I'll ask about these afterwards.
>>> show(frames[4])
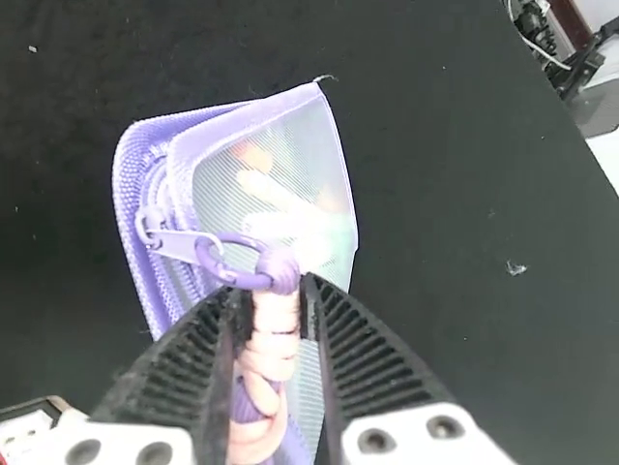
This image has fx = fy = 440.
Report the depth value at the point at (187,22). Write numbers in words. Thirty centimetres.
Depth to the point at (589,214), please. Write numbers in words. Forty-five centimetres.
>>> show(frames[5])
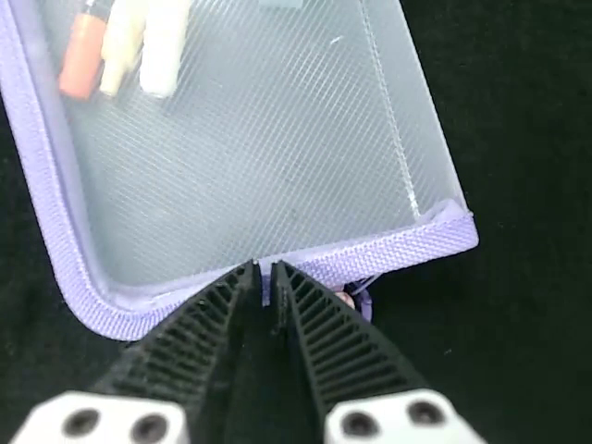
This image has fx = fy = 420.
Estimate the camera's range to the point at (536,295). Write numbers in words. Eighteen centimetres.
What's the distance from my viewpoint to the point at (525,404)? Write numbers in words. Seventeen centimetres.
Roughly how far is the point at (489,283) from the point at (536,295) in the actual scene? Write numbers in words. Two centimetres.
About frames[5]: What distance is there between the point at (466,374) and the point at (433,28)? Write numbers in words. Fifteen centimetres.
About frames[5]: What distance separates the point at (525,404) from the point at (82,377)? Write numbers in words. Eighteen centimetres.
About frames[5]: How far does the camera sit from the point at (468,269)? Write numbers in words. Eighteen centimetres.
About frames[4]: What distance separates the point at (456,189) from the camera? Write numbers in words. Thirty-eight centimetres.
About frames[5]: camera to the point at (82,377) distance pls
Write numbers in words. Sixteen centimetres.
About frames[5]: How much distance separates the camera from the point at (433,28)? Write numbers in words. Eighteen centimetres.
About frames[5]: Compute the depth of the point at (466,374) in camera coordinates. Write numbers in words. Seventeen centimetres.
